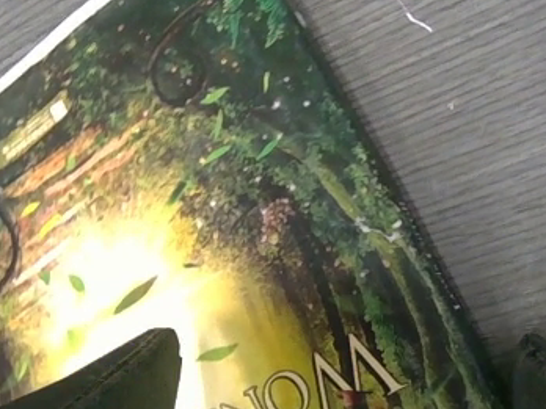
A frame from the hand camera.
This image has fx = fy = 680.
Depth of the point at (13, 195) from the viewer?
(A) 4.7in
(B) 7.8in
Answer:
(B) 7.8in
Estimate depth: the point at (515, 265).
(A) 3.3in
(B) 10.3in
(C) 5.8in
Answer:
(C) 5.8in
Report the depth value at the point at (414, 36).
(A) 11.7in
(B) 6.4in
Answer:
(B) 6.4in
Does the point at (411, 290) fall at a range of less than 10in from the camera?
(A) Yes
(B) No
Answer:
(A) Yes
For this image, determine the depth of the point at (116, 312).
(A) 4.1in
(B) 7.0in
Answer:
(B) 7.0in
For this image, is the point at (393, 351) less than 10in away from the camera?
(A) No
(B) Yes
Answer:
(B) Yes
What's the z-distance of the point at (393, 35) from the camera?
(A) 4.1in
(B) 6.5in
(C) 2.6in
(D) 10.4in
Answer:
(B) 6.5in
